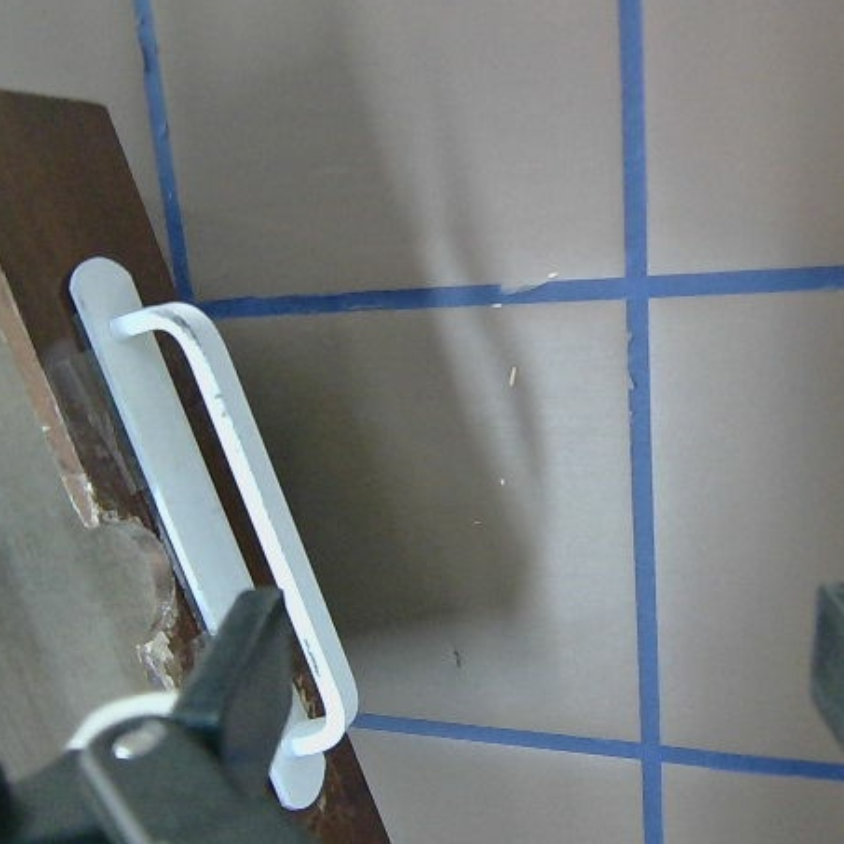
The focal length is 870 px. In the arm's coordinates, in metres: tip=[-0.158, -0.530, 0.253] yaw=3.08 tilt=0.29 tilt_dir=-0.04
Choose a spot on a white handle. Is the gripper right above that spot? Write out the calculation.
White handle: at (118, 323)
Spot straight below the gripper: (680, 365)
Error right in the picture ≈ -0.165 m
Error up in the picture ≈ 0.036 m
Picture right, in the arm's axes = (cos(yaw), sin(yaw)) = (cos(3.08), sin(3.08)) = (-0.998, 0.062)
Picture up, in the arm's axes = (-sin(yaw), cos(yaw)) = (-0.062, -0.998)
Move = error right * picture right + error up * picture up = -0.165 * (-0.998, 0.062) + 0.036 * (-0.062, -0.998) = (0.162, -0.046) m
Target = tip + move = (-0.158, -0.530) + (0.162, -0.046) = (0.004, -0.576) m
Length of the move = sqrt(0.162^2 + (-0.046)^2) = 0.168 m
Lined up (within 0.02 m)? 0.168 >= 0.02, so no
